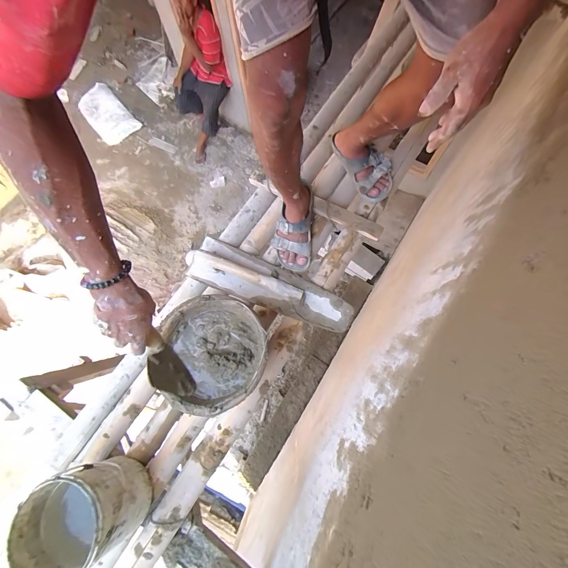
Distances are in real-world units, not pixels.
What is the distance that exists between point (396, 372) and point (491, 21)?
643 millimetres

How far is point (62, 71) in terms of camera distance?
258 mm

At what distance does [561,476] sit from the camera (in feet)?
0.706

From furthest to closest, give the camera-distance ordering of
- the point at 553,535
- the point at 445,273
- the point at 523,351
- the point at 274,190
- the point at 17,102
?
1. the point at 274,190
2. the point at 445,273
3. the point at 523,351
4. the point at 17,102
5. the point at 553,535

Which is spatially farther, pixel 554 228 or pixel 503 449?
pixel 554 228

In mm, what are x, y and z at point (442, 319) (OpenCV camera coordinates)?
(333, 75, 627)

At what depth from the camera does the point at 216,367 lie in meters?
0.682

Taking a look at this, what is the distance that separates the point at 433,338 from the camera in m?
0.615

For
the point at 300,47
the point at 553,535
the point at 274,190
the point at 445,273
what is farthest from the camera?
the point at 274,190

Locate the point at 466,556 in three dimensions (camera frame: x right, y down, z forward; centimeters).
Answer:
(15.4, 23.0, 25.3)

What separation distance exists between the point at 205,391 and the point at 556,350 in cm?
62.1

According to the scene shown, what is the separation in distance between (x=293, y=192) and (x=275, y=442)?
2.423 meters

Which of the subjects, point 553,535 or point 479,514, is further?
point 479,514

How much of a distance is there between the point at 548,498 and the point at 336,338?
103.41 inches

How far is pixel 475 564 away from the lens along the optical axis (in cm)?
24.0

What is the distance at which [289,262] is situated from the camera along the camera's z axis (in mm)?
879

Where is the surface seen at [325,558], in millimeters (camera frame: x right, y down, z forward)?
(72, 475, 518)

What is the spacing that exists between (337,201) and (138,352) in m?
0.747

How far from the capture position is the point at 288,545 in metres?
0.768

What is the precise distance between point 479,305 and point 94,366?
51.59 inches

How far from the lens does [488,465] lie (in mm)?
285

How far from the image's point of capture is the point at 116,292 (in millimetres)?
382

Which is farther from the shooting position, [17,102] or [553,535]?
[17,102]
